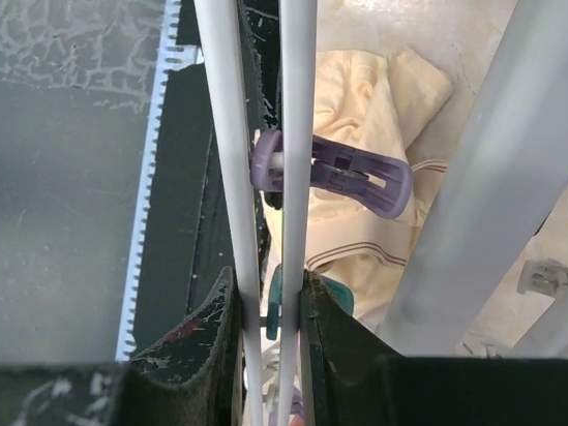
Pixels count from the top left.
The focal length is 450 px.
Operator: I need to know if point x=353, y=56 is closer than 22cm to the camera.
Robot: No
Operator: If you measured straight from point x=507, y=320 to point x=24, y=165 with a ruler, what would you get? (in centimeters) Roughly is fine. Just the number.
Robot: 48
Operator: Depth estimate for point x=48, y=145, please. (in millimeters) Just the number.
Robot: 449
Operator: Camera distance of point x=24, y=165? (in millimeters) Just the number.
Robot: 455
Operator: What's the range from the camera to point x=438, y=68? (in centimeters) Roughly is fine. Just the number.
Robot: 37
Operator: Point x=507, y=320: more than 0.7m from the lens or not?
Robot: No
